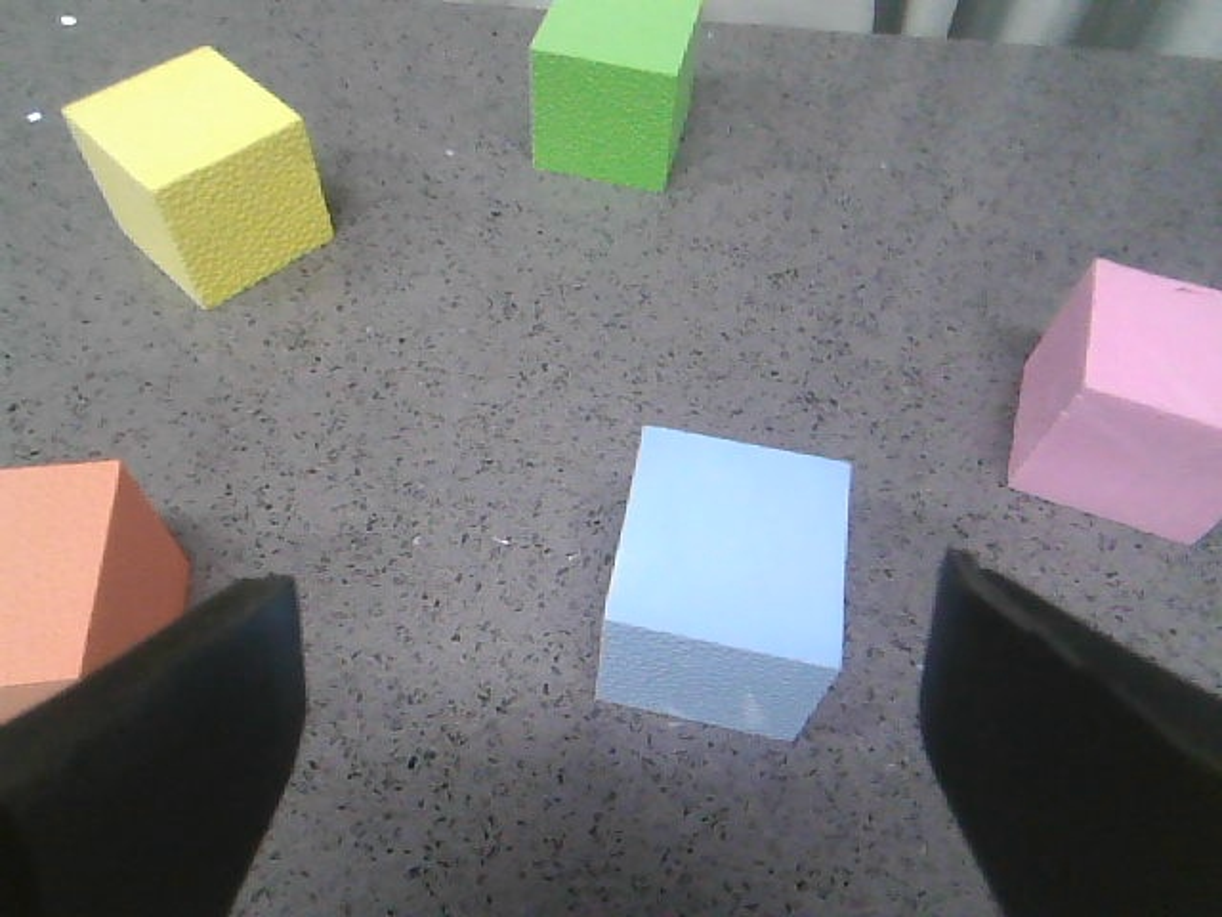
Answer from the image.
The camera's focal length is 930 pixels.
(1) Drawing a vertical line through the smooth block @ (x=722, y=625), how many of the orange cube @ (x=96, y=574) and the smooth block @ (x=722, y=625) lie strictly to its left in the picture: none or one? Return JSON.
Solution: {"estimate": "one"}
(2) To shift a zoomed-in viewing window from the smooth block @ (x=722, y=625) over to the yellow cube @ (x=201, y=161), would the window move right or left? Return JSON.
Solution: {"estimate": "left"}
(3) Sorting detections by x ascending, would the orange cube @ (x=96, y=574) come before or after an object sitting exactly at the image centre? Return JSON.
Solution: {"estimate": "before"}
(4) With y growing downward, would a filter keeping objects whose y is smaller than the y of the yellow cube @ (x=201, y=161) keep the orange cube @ (x=96, y=574)? Return JSON.
Solution: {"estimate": "no"}
